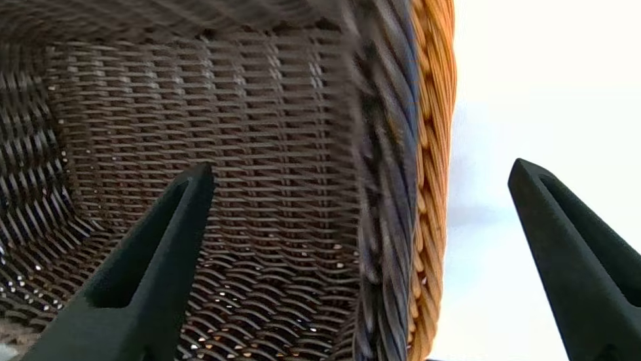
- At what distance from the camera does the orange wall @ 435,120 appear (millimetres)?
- 187 mm
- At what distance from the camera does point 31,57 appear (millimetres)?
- 311 mm
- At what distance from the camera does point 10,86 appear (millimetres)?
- 301 mm
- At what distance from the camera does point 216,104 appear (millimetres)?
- 283 mm
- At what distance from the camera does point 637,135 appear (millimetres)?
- 220 mm
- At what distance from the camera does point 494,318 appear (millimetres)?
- 270 mm
